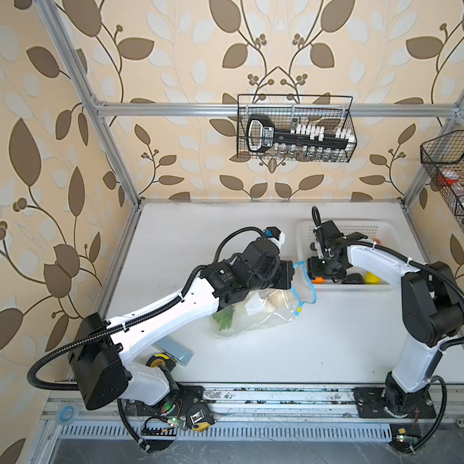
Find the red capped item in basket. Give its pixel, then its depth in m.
(450, 177), 0.820 m
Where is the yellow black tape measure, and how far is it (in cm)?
(158, 359), 79.7 cm
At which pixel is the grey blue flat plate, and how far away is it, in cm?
(177, 352), 79.7 cm
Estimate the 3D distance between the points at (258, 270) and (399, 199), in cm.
96.2
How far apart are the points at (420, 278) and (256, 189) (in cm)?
81.3
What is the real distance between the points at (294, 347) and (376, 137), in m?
0.777
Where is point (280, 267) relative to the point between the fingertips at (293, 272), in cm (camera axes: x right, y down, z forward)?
-4.4, -2.4, -9.2
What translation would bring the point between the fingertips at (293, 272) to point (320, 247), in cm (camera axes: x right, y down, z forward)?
8.2, -6.4, 4.9
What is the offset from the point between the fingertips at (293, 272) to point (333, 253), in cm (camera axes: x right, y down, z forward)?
9.1, -5.3, -4.8
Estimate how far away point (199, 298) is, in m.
0.500
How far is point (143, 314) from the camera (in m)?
0.451
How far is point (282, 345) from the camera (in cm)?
85.5
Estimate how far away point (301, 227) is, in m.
1.023
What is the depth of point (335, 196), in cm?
125.1
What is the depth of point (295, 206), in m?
1.239
